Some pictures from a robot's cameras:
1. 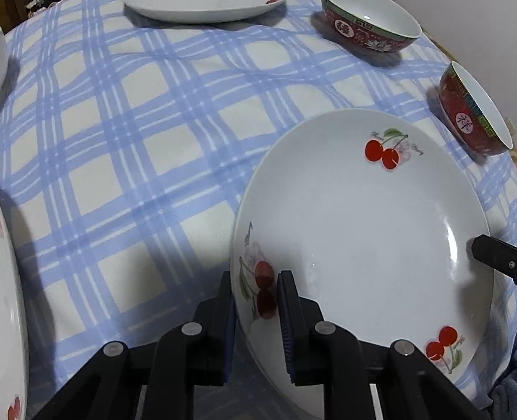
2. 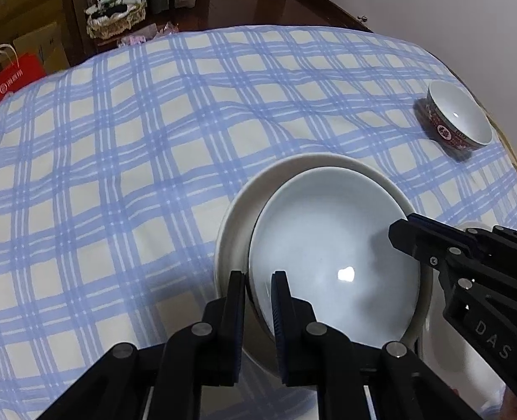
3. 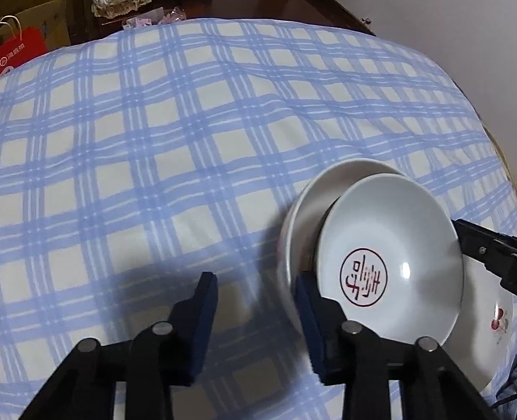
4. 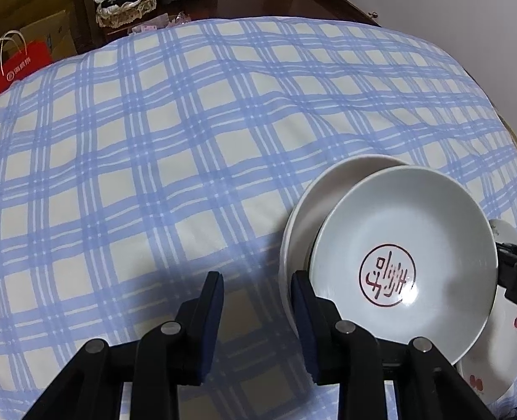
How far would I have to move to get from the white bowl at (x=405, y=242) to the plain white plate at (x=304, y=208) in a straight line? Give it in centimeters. 7.4cm
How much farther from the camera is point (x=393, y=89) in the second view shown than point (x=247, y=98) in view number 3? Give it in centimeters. 7.9cm
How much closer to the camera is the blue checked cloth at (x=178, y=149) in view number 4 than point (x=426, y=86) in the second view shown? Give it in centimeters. 13.1cm
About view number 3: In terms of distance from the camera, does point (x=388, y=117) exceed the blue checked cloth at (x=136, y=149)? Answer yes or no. yes
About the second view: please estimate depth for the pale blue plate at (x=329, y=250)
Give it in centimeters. 15.4cm
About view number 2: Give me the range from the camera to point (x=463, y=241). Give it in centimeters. 11.2cm
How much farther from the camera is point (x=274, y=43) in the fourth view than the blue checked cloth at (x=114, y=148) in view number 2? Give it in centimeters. 5.4cm
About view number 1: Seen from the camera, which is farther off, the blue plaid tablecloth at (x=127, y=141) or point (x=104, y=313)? the blue plaid tablecloth at (x=127, y=141)
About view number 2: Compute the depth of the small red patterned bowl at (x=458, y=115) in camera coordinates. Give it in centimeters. 28.2cm
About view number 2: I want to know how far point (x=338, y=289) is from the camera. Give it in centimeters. 14.9cm
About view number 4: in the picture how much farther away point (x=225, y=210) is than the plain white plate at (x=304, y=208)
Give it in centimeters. 2.6cm
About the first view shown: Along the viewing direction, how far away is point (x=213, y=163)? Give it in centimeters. 14.4cm
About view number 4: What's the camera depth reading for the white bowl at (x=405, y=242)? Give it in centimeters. 15.2cm
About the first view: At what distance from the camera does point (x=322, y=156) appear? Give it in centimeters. 14.9cm
